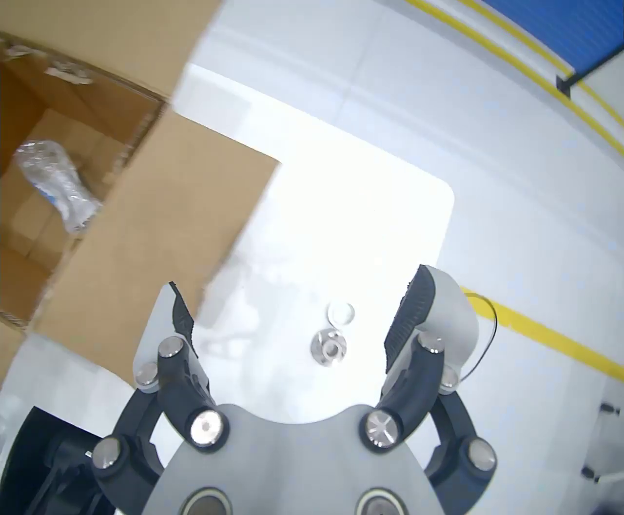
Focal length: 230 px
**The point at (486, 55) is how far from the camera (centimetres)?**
133.7 cm

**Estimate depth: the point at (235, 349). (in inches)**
13.7 in

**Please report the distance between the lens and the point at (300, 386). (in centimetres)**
35.6 cm

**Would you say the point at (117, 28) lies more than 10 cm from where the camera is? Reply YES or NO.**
YES

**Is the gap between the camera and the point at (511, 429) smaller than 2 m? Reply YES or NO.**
YES

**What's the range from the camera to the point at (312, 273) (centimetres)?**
37.6 cm

